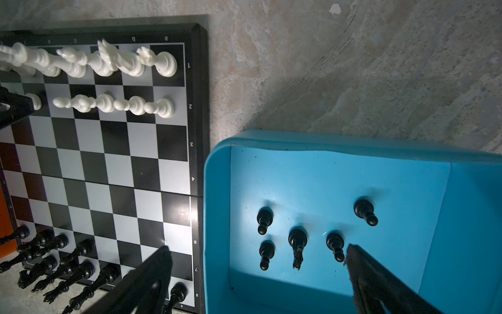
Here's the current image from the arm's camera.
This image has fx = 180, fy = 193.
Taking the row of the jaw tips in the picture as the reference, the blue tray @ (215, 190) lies above it.
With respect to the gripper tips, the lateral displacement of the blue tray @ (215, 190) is 31 mm left.
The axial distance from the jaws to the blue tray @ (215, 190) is 49 mm.
